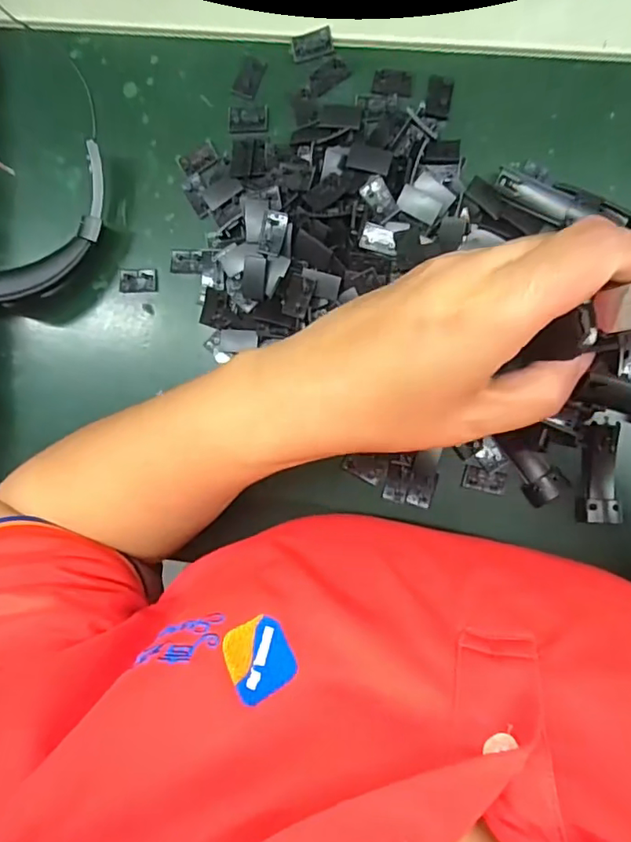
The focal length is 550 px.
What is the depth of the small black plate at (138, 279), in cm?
36.9
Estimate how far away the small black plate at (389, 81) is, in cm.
34.3
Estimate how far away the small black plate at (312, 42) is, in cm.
34.5
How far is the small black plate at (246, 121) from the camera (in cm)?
35.3
